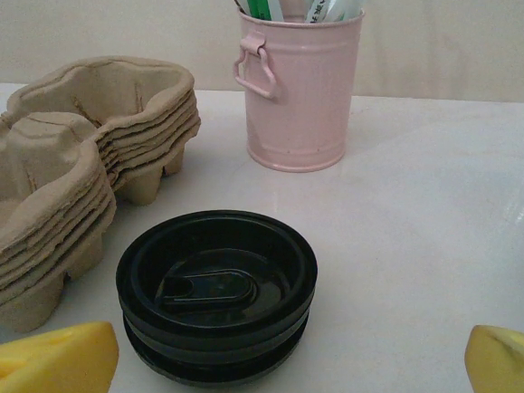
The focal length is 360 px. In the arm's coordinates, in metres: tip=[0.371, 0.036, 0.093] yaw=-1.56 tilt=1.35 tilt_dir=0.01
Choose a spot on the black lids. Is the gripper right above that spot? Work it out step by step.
Black lids: at (217, 287)
Spot straight below the gripper: below the image
Offset right in the image ≈ -0.035 m
Offset up in the image ≈ 0.060 m
Image right, in the arm's axes = (cos(yaw), sin(yaw)) = (cos(-1.56), sin(-1.56)) = (0.011, -1.000)
Image up, in the arm's axes = (-sin(yaw), cos(yaw)) = (1.000, 0.011)
Move = offset right × image right + offset up × image up = -0.035 × (0.011, -1.000) + 0.060 × (1.000, 0.011) = (0.060, 0.036) m
Goal = tip + move = (0.371, 0.036) + (0.060, 0.036) = (0.431, 0.072) m
Length of the move = √(0.060² + 0.036²) = 0.070 m
Lined up (within 0.02 m)? 0.070 ≥ 0.02, so no
